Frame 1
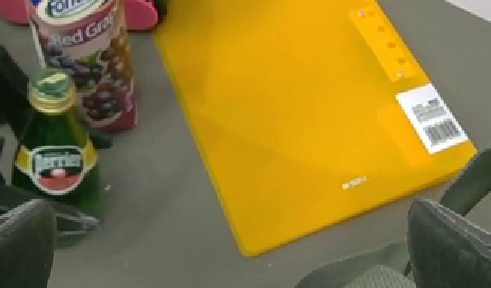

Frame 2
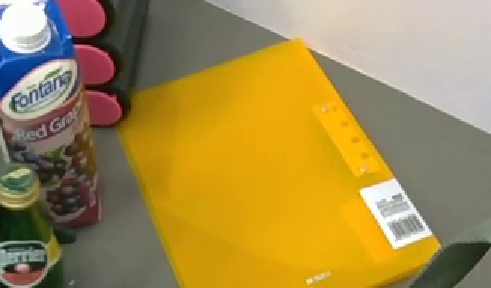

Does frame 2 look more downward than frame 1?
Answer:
No.
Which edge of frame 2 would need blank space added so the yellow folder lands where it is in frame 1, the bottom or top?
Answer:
Bottom.
